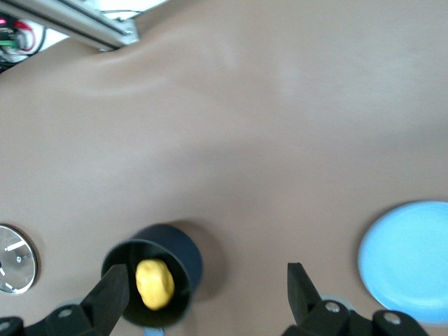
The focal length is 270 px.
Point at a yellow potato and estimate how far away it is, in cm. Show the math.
Position in the image: (152, 276)
Opposite edges: (153, 259), (157, 309)
Size in pixels = √((157 − 153)² + (309 − 259)²) = 50 px
Actual size ≈ 9.3 cm
Depth = focal length × actual size ÷ size in pixels = 270 × 9.3 ÷ 50 = 50.2 cm
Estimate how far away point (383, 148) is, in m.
0.421
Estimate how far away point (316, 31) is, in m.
0.414
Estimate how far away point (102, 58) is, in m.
0.497
